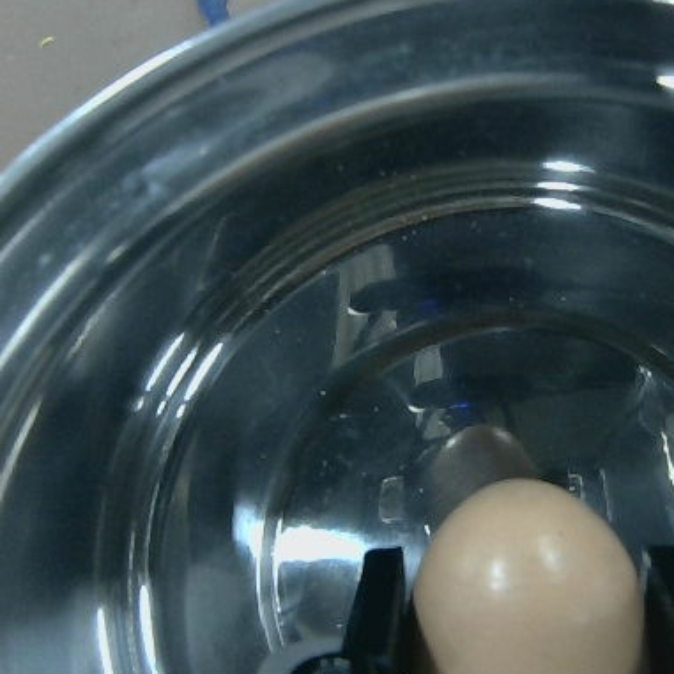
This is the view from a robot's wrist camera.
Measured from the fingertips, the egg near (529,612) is 0.030m away.
